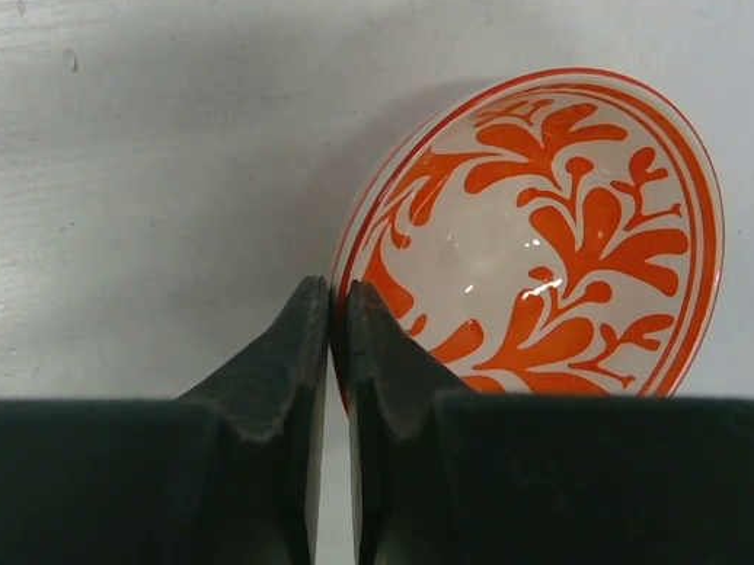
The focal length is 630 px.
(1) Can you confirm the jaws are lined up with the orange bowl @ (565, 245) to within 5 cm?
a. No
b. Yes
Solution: a.
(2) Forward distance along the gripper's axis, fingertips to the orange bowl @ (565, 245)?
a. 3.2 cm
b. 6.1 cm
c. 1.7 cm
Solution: a.
